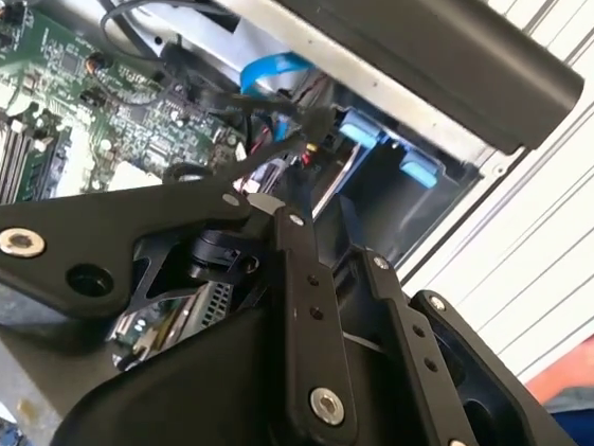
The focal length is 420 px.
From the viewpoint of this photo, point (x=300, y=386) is 6.7 centimetres away.
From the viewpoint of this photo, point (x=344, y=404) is 6.8 centimetres away.
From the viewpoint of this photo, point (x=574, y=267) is 36.5 centimetres away.
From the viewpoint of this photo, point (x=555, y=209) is 34.0 centimetres away.
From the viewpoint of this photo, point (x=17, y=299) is 6.4 centimetres away.
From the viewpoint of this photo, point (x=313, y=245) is 11.3 centimetres away.
